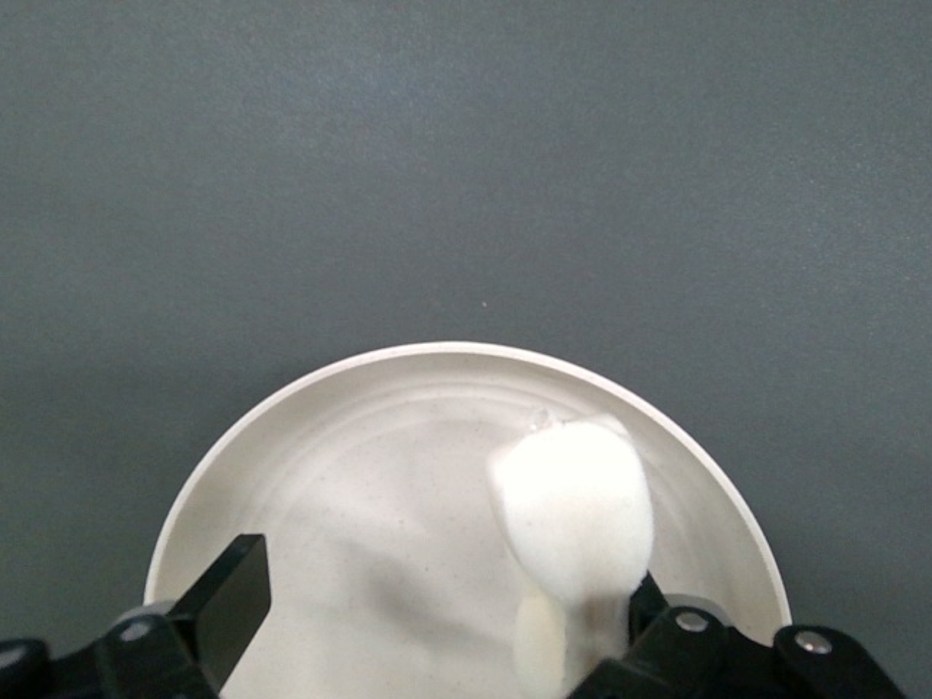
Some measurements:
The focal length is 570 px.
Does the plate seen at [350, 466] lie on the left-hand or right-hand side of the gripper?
left
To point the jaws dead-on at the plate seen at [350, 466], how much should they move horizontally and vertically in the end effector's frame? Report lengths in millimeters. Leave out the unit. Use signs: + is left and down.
30, -22
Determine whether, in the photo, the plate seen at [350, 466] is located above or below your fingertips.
above
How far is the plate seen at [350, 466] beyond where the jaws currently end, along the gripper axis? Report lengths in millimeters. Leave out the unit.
28
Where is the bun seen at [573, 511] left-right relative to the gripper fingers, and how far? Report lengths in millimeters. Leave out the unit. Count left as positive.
-36
